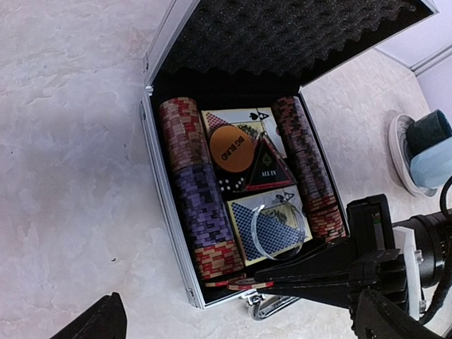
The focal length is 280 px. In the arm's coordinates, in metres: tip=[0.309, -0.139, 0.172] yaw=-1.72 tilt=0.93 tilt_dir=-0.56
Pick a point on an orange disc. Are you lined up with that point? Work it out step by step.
Orange disc: pixel (232, 150)
Spot straight below the gripper: (153, 291)
Error right in the picture ≈ 0.064 m
Error up in the picture ≈ 0.135 m
Picture right, in the arm's axes = (cos(yaw), sin(yaw)) = (cos(-1.72), sin(-1.72)) = (-0.149, -0.989)
Picture up, in the arm's axes = (-sin(yaw), cos(yaw)) = (0.989, -0.149)
Move = error right · picture right + error up · picture up = 0.064 · (-0.149, -0.989) + 0.135 · (0.989, -0.149) = (0.124, -0.083) m
Goal = tip + move = (0.309, -0.139) + (0.124, -0.083) = (0.433, -0.222) m
Length of the move = √(0.124² + (-0.083)²) = 0.149 m
Lined up (within 0.02 m)? 0.149 ≥ 0.02, so no
